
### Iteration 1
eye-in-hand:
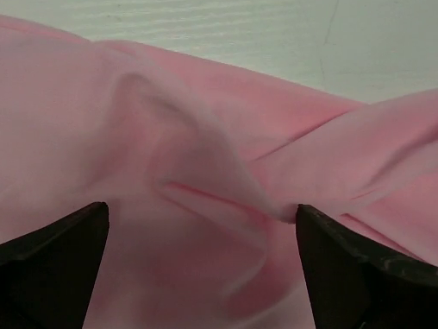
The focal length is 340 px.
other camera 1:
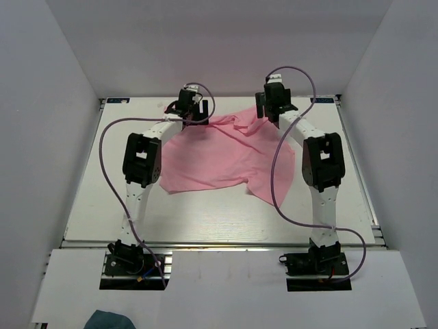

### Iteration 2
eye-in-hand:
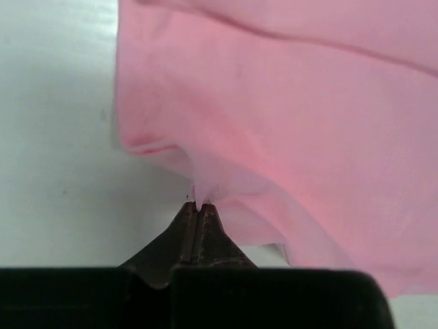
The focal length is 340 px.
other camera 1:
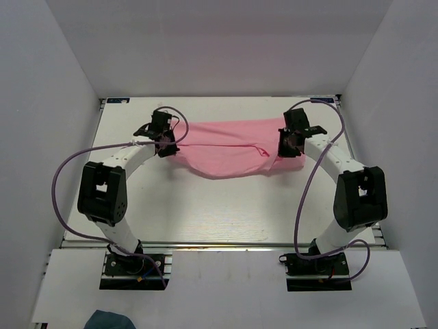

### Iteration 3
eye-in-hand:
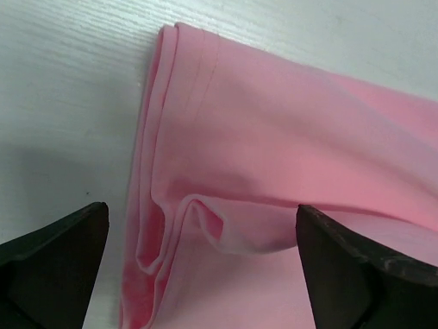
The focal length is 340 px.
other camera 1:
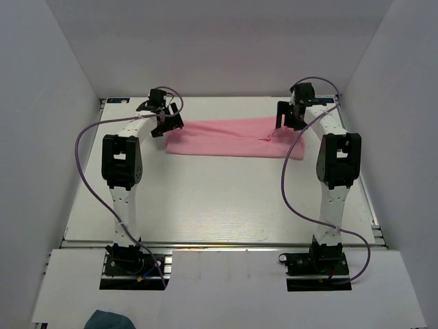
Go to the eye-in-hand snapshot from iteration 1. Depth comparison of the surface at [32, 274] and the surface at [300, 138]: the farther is the surface at [300, 138].
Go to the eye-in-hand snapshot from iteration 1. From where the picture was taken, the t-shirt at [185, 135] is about 167 mm away.
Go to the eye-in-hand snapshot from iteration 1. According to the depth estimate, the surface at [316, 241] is 120 mm from the camera.
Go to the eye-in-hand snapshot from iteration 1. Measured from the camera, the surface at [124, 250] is 166 mm away.
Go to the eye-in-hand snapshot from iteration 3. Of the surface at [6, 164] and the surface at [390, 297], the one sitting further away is the surface at [6, 164].
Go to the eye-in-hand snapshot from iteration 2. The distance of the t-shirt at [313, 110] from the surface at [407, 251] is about 141 mm.
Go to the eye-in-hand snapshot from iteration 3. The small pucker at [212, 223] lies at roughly 167 mm from the camera.
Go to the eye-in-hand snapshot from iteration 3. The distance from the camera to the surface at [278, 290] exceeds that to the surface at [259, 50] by 29 mm.
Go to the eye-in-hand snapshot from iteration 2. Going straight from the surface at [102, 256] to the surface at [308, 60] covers 182 mm.
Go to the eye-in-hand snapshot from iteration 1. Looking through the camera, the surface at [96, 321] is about 165 mm away.
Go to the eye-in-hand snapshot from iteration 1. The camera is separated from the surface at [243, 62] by 179 mm.
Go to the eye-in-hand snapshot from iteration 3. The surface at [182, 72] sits 156 mm from the camera.
